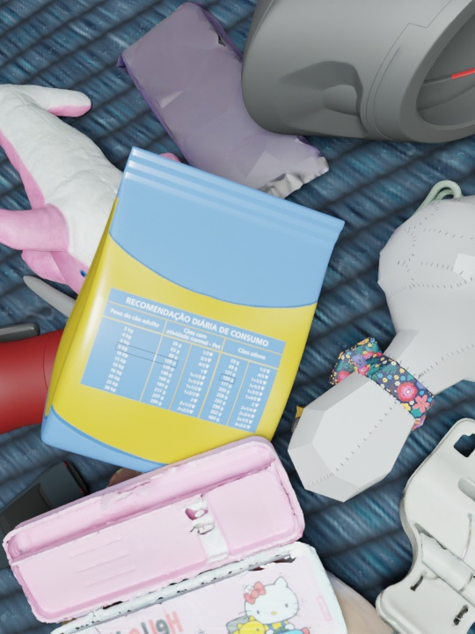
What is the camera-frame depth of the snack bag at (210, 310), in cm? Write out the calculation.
Edge pixels: (235, 182), (134, 470)
True size across the view ≈ 21.3 cm
Size in the image = √((235 - 134)² + (470 - 182)²) = 305 px
Focal length ≈ 810 px
Depth = focal length · true size / size in the image = 810 · 21.3 / 305 = 56.6 cm
